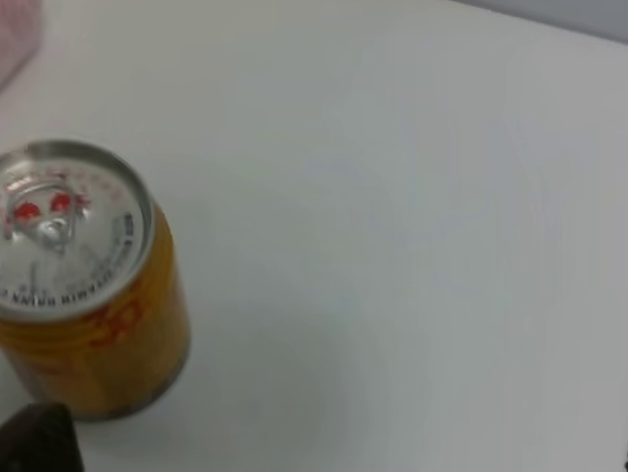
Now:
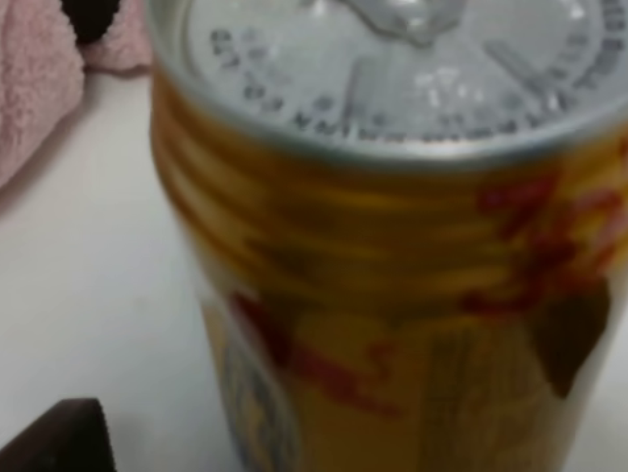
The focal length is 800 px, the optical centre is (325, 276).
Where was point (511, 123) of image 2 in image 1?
[92, 286]
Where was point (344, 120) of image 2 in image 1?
[31, 295]
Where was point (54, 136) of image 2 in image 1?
out of view
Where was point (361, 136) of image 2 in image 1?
[39, 302]
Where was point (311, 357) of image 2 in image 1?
[42, 367]
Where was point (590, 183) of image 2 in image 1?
[123, 302]
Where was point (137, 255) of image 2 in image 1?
out of view
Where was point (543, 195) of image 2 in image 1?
[106, 311]
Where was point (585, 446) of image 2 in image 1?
[200, 342]
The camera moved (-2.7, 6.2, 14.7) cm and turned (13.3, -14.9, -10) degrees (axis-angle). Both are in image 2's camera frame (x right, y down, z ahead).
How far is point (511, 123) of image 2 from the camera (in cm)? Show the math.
Match in image 1: (92, 286)
Lens distortion: small
Without the rotation = (92, 286) rotated by (-13.3, 14.9, 10) degrees = (289, 449)
Disparity in y = 449 - 123 = 326 px
Pixels from centre = 449 - 276 = 173 px
Depth = (focal length * move down - pixels from centre * move ahead) / disparity = (800 * 6.2 - 173 * 14.7) / 326 = (4960 - 2543.1) / 326 = 2416.9 / 326 = 7.4 cm
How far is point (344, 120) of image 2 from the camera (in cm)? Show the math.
Match in image 1: (31, 295)
Lens distortion: small
Without the rotation = (31, 295) rotated by (-13.3, 14.9, 10) degrees = (232, 446)
Disparity in y = 446 - 120 = 326 px
Pixels from centre = 446 - 276 = 170 px
Depth = (focal length * move down - pixels from centre * move ahead) / disparity = (800 * 6.2 - 170 * 14.7) / 326 = (4960 - 2499) / 326 = 2461 / 326 = 7.5 cm
